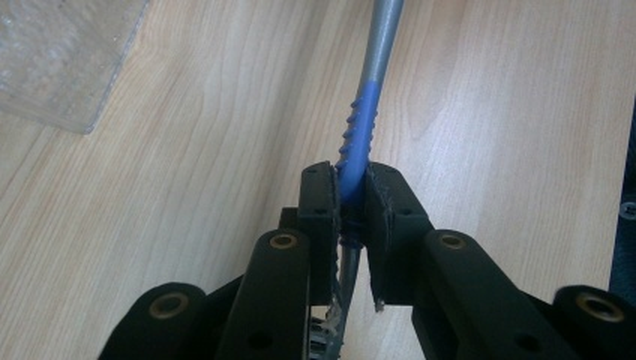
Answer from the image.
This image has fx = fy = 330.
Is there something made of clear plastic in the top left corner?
Yes, there is.
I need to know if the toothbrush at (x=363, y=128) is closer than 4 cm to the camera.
no
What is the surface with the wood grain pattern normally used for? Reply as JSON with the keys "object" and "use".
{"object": "table top", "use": "putting things on and working at"}
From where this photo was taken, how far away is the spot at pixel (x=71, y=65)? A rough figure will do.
roughly 16 cm
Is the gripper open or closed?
The gripper is closed on a thin handle.
